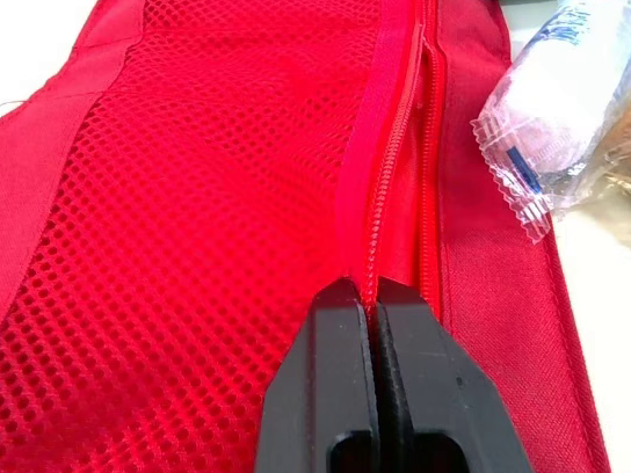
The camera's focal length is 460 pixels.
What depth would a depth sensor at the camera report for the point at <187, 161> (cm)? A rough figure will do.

Approx. 14 centimeters.

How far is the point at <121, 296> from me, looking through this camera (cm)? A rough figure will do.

Approx. 12 centimeters.

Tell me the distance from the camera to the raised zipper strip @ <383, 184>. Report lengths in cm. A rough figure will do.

Approx. 10 centimeters.

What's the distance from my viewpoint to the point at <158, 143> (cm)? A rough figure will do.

Approx. 15 centimeters.

